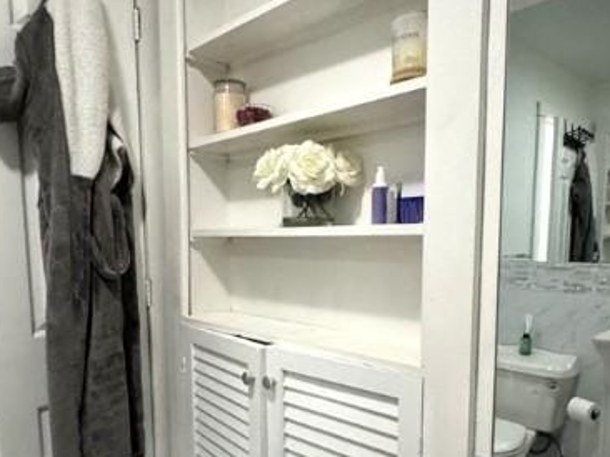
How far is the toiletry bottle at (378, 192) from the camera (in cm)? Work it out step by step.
Endpoints: (379, 166), (379, 225)
True span ≈ 12.7 cm
Span in the image = 225 - 166 = 59 px
Focal length ≈ 490 px
Depth = focal length · true span / span in the image = 490 · 12.7 / 59 = 105.5 cm
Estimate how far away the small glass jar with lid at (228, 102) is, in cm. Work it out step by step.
Endpoints: (228, 78), (228, 131)
True span ≈ 15.2 cm
Span in the image = 131 - 78 = 53 px
Depth = focal length · true span / span in the image = 490 · 15.2 / 53 = 140.5 cm
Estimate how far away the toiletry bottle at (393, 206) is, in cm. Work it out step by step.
Endpoints: (393, 184), (393, 224)
True span ≈ 8.6 cm
Span in the image = 224 - 184 = 40 px
Depth = focal length · true span / span in the image = 490 · 8.6 / 40 = 105.3 cm
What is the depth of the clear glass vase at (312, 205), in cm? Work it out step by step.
Endpoints: (282, 217), (333, 217)
True span ≈ 12.5 cm
Span in the image = 333 - 282 = 51 px
Depth = focal length · true span / span in the image = 490 · 12.5 / 51 = 120.1 cm
